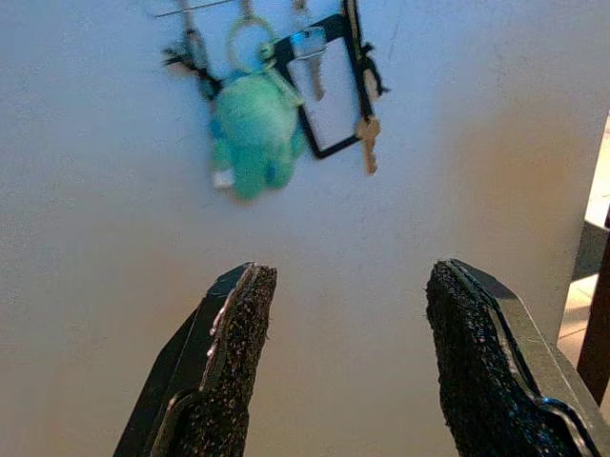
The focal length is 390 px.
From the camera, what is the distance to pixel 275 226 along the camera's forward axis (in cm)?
34.9

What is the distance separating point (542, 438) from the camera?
0.061m

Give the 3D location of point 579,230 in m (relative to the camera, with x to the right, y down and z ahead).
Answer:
(0.323, 0.005, 0.451)

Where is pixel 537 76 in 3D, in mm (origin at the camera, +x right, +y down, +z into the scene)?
(215, -139, 355)

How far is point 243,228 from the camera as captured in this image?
13.45 inches

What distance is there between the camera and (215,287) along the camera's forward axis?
0.092 metres

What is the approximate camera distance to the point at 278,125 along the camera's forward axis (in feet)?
0.958

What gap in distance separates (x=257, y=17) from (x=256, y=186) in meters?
0.125

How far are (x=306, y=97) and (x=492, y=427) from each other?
0.273m

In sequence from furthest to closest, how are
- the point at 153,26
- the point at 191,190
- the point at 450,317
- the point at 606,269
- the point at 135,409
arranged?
the point at 606,269 > the point at 191,190 > the point at 153,26 > the point at 450,317 > the point at 135,409

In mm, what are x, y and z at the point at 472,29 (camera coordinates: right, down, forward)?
(140, -165, 321)

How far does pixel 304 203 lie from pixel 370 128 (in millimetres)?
86

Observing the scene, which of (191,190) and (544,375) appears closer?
(544,375)

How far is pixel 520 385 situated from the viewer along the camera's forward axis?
0.067 metres

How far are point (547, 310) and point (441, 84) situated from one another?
1.134ft

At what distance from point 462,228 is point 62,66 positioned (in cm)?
37.7

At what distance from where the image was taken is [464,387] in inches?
3.21

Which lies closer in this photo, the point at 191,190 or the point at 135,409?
the point at 135,409

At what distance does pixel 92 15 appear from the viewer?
253 mm

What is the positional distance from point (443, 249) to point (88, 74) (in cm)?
35.5

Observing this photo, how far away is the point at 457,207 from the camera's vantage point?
0.393 meters

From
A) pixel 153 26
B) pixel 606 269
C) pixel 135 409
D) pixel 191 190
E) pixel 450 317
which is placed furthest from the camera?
pixel 606 269

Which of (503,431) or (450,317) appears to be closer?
(503,431)
